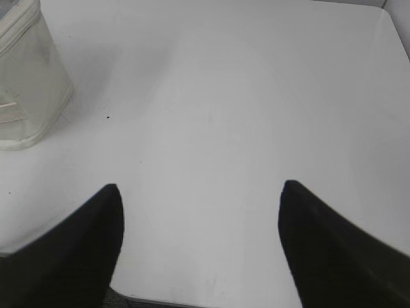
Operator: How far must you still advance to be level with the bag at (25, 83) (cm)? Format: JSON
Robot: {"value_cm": 24.4}
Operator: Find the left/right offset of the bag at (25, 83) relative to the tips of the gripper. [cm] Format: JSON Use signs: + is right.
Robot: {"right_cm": -18.8}
